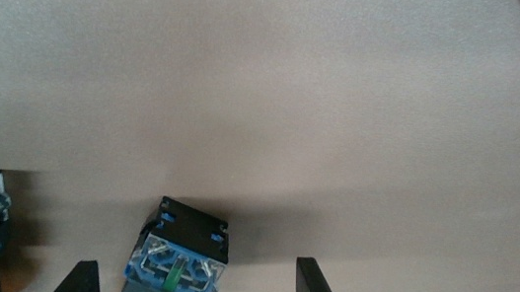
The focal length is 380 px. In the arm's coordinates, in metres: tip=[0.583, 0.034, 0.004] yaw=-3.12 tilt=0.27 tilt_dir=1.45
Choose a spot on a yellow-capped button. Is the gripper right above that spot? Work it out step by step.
Yellow-capped button: at (174, 265)
Going straight down, the gripper lands at: (199, 271)
Offset right in the image ≈ -0.007 m
Offset up in the image ≈ 0.019 m
Image right, in the arm's axes = (cos(yaw), sin(yaw)) = (cos(-3.12), sin(-3.12)) = (-1.000, -0.022)
Image up, in the arm's axes = (-sin(yaw), cos(yaw)) = (0.022, -1.000)
Move = offset right × image right + offset up × image up = -0.007 × (-1.000, -0.022) + 0.019 × (0.022, -1.000) = (0.007, -0.019) m
Goal = tip + move = (0.583, 0.034) + (0.007, -0.019) = (0.590, 0.015) m
Length of the move = √(0.007² + (-0.019)²) = 0.02025 m
Lined up (within 0.02 m)? 0.02025 ≥ 0.02, so no
